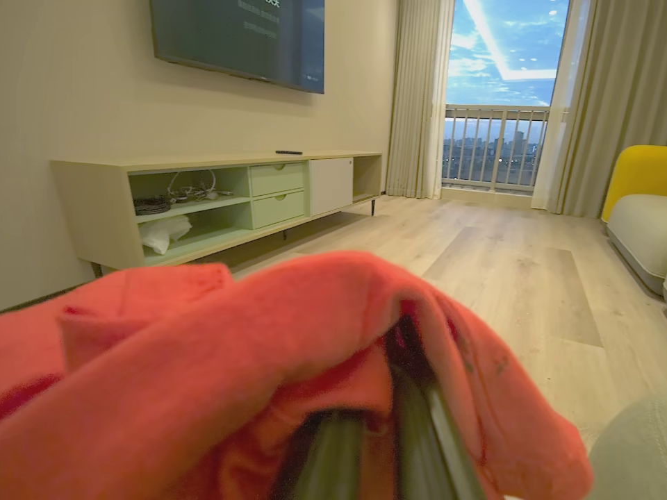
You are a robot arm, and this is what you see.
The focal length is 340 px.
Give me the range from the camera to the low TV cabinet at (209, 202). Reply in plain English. 4.8 ft or so.
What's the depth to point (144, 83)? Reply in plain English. That's 4.9 ft.
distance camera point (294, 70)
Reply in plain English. Approximately 6.9 ft.
